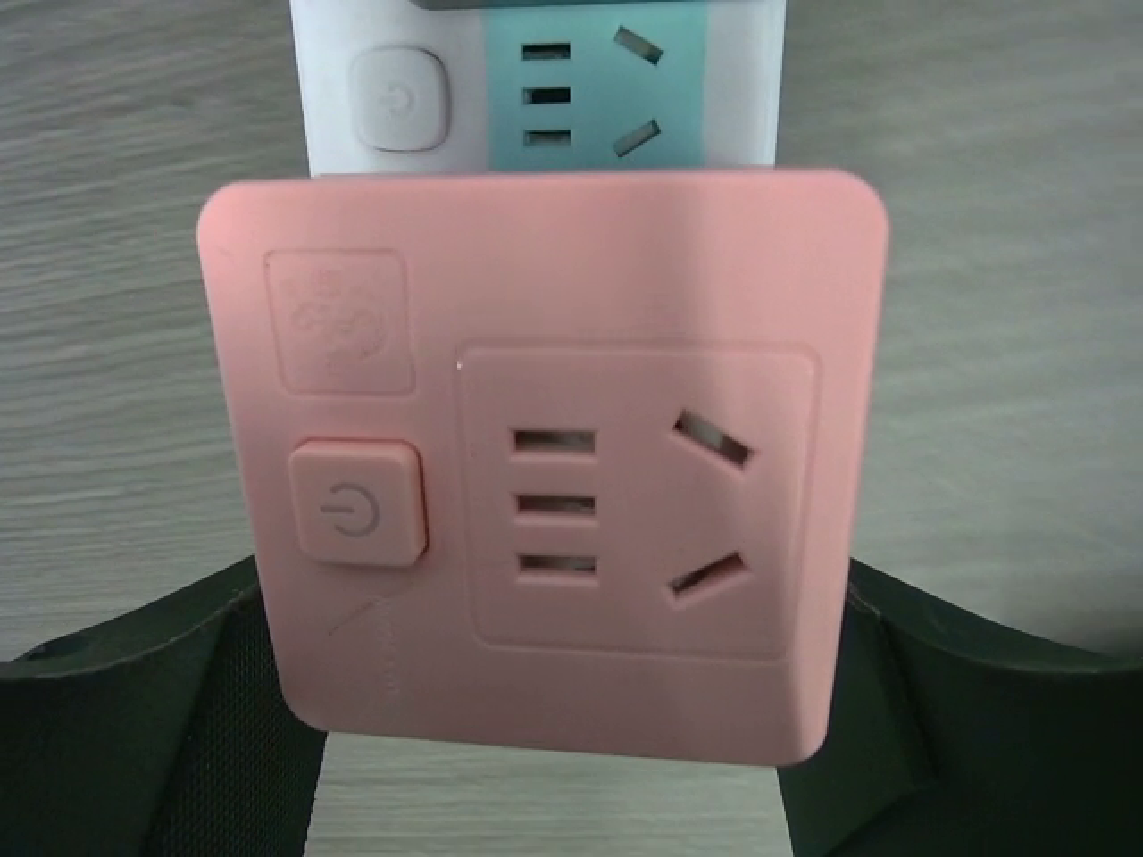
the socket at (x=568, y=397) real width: 6.5 cm.
